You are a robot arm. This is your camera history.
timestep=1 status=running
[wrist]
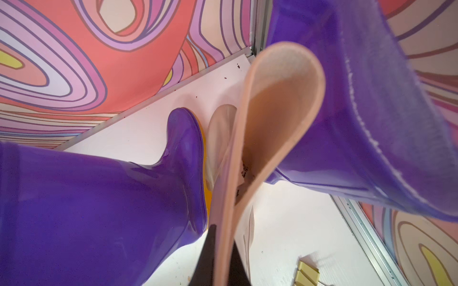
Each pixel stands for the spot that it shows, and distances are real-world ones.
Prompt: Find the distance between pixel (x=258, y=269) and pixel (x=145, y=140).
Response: ~14.3 in

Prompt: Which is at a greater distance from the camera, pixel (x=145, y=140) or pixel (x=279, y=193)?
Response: pixel (x=145, y=140)

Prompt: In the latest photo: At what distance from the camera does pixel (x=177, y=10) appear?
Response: ~12.0 in

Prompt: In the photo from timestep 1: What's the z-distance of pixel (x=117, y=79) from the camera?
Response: ~14.6 in

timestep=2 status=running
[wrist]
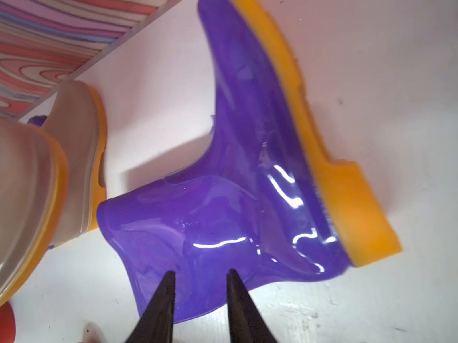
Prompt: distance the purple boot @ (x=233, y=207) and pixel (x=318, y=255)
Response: ~2.6 in

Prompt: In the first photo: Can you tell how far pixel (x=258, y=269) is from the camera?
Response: ~11.9 in

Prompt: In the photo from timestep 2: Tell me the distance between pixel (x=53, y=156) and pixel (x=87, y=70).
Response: ~12.1 in

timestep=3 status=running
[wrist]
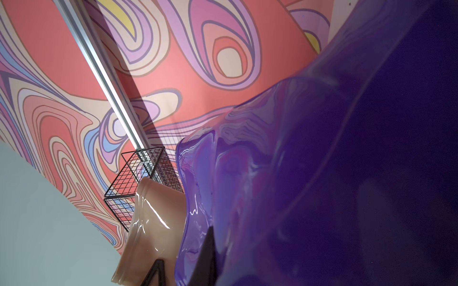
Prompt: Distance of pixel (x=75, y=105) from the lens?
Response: ~17.1 in

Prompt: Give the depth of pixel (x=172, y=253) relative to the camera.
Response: ~11.8 in

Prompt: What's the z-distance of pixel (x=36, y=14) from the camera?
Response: ~12.6 in

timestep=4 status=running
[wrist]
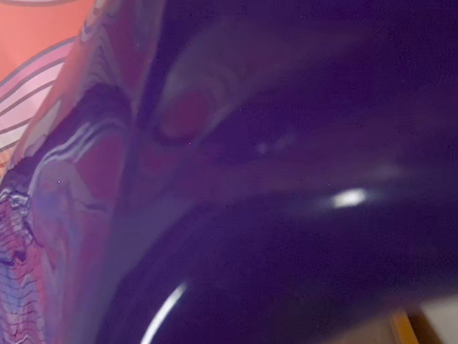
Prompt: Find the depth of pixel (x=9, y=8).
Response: ~14.9 in

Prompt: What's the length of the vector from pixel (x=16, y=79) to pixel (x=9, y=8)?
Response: ~2.8 in

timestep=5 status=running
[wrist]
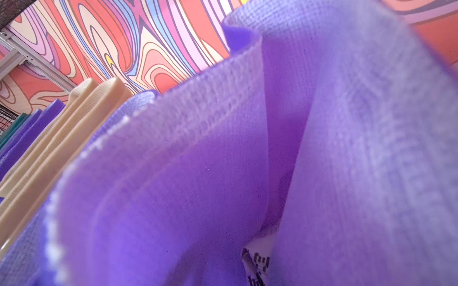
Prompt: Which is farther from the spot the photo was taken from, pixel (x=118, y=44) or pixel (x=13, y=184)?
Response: pixel (x=118, y=44)

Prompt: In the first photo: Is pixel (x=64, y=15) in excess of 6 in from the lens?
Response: yes

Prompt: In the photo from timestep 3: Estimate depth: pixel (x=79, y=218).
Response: ~29.3 in

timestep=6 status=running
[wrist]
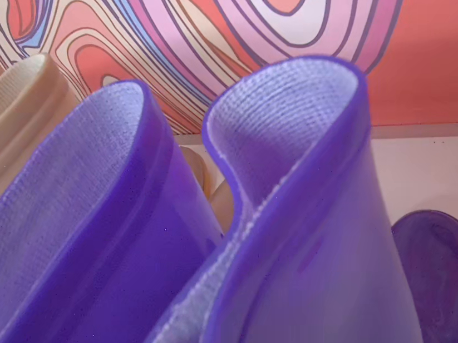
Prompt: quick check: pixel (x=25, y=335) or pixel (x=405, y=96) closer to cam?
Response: pixel (x=25, y=335)

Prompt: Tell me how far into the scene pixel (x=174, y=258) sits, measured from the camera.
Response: ~5.3 in

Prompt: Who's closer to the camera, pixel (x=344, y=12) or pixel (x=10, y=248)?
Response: pixel (x=10, y=248)

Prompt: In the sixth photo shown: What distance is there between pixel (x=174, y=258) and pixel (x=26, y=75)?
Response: ~5.2 in

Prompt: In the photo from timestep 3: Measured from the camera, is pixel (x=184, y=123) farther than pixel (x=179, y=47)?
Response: yes

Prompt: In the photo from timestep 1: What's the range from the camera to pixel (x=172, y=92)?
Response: ~16.6 in

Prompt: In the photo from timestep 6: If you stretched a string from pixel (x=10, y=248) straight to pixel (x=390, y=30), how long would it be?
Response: ~14.4 in

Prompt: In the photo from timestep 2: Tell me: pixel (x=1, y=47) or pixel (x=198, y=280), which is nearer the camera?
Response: pixel (x=198, y=280)

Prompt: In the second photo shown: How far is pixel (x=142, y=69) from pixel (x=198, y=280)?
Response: ~11.0 in

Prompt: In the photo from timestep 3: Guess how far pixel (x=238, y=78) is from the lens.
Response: ~14.5 in

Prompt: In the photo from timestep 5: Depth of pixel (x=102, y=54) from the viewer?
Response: ~20.8 in

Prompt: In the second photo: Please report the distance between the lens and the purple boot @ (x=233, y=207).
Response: ~6.5 in

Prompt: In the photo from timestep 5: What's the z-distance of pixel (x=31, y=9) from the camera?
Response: ~18.9 in

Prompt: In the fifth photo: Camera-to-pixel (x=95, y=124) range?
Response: ~6.5 in

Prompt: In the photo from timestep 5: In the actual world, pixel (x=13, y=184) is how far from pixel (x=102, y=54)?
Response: ~17.8 in

